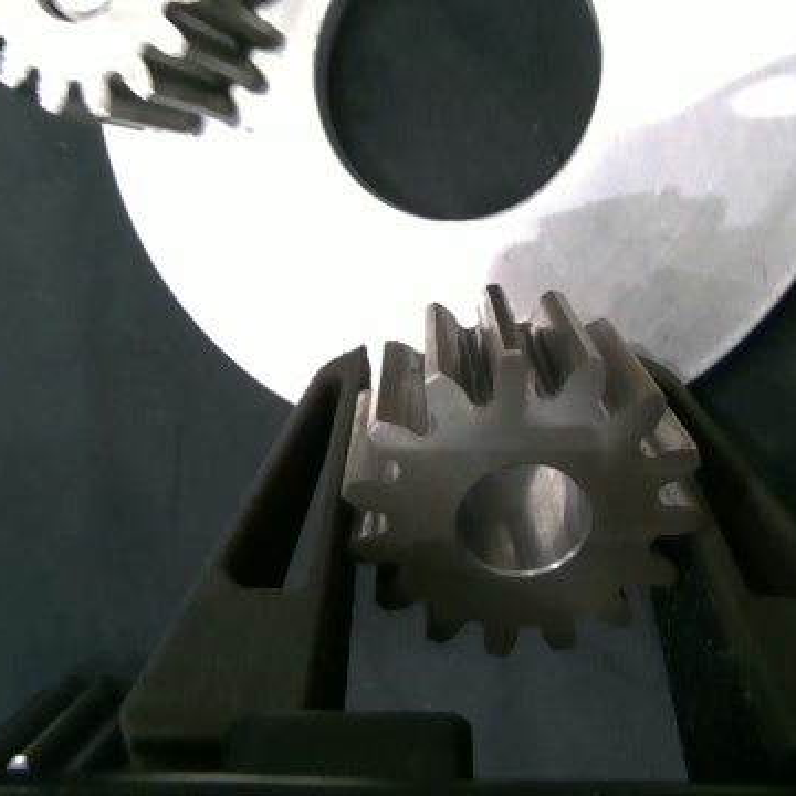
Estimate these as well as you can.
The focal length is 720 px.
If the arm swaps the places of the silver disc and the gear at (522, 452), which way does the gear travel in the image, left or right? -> right
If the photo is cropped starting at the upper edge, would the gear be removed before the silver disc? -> no
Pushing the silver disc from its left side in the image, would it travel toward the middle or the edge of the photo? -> the edge
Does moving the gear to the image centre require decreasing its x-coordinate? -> yes
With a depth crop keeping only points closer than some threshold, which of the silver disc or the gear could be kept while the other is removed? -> the gear
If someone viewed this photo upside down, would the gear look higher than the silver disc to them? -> yes
